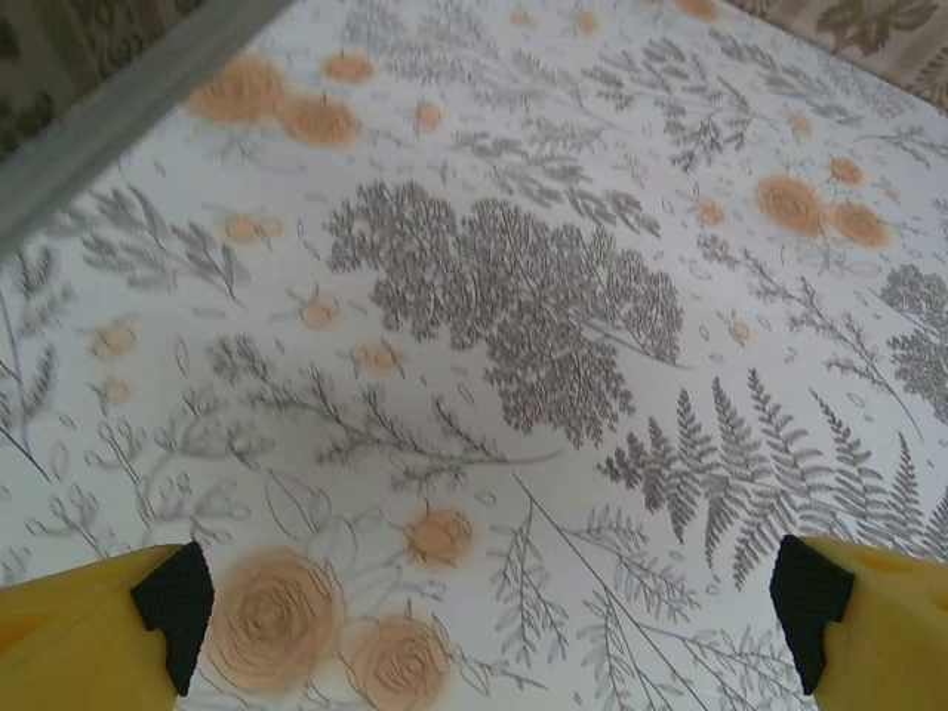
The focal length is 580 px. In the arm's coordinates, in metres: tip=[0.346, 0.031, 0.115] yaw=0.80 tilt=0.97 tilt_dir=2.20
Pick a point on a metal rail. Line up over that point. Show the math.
Metal rail: pixel (135, 76)
Where the gripper would land: (415, 615)
Gap right in the image ≈ -0.146 m
Gap up in the image ≈ 0.241 m
Image right, in the arm's axes = (cos(yaw), sin(yaw)) = (cos(0.80), sin(0.80)) = (0.697, 0.717)
Image up, in the arm's axes = (-sin(yaw), cos(yaw)) = (-0.717, 0.697)
Move = gap right × image right + gap up × image up = -0.146 × (0.697, 0.717) + 0.241 × (-0.717, 0.697) = (-0.275, 0.063) m
Target = tip + move = (0.346, 0.031) + (-0.275, 0.063) = (0.071, 0.094) m
Length of the move = √((-0.275)² + 0.063²) = 0.282 m
Lined up before moving (within 0.02 m)? 0.282 ≥ 0.02, so no
